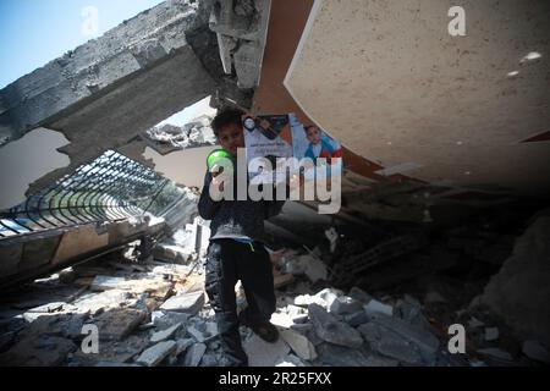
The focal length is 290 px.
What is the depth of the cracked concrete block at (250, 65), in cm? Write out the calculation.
Endpoints: (250, 42), (243, 88)
Physical size ≈ 33.1 cm
Size in pixels = √((250 - 243)² + (88 - 42)²) = 47 px
Depth = focal length · physical size / size in pixels = 290 · 33.1 / 47 = 204.2 cm
